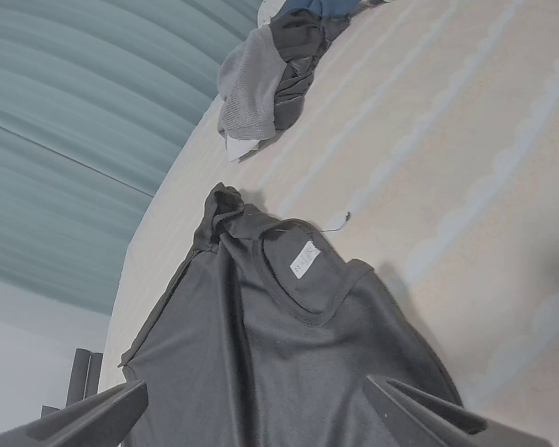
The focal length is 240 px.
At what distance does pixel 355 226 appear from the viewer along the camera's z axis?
0.19 metres

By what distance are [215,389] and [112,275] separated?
221.4cm

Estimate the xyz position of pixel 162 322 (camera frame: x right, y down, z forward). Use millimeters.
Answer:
(-219, 181, 382)

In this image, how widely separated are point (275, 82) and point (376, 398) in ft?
1.28

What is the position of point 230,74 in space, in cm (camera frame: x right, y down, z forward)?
(-7.7, -25.7, 37.3)

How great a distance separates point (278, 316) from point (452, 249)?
0.14 meters

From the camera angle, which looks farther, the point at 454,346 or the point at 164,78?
the point at 164,78

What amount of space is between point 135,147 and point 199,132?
73.3 centimetres

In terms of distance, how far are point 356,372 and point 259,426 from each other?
0.312ft

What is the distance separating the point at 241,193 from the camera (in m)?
0.36

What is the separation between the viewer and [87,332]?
69.63 inches

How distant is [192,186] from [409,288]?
1.971 ft

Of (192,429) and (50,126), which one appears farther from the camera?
(50,126)

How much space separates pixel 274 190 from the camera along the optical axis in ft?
0.97

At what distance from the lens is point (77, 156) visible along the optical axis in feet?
4.08

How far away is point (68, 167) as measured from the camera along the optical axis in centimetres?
124.9

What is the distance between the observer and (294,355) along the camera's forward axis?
16.4 centimetres

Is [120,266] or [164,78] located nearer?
[164,78]

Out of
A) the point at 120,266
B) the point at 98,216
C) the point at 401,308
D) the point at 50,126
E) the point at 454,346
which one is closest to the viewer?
the point at 454,346

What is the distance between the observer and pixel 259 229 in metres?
0.24

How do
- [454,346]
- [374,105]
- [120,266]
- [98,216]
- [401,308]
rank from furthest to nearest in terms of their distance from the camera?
1. [120,266]
2. [98,216]
3. [374,105]
4. [401,308]
5. [454,346]

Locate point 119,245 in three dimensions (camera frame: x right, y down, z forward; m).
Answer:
(-1.324, 0.142, 1.694)

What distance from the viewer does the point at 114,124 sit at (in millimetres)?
1252
